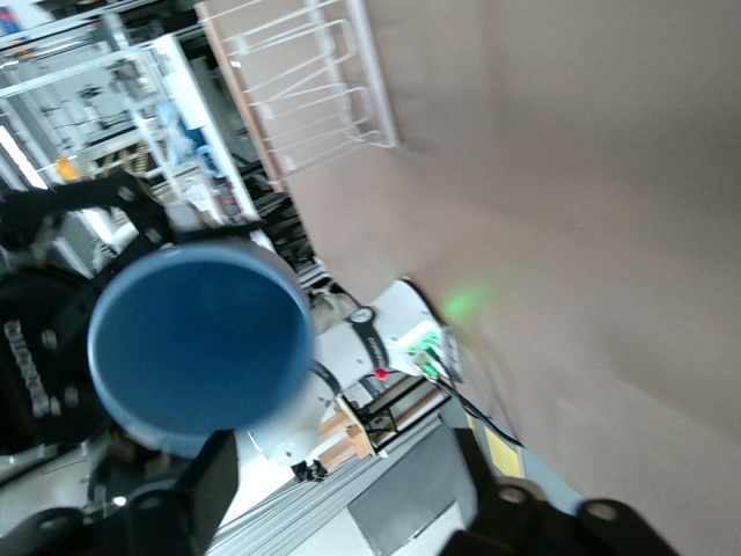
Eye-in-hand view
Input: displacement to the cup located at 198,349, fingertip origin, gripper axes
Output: Left 7.0 cm, up 2.2 cm and forward 4.9 cm
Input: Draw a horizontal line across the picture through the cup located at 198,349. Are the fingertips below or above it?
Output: Below
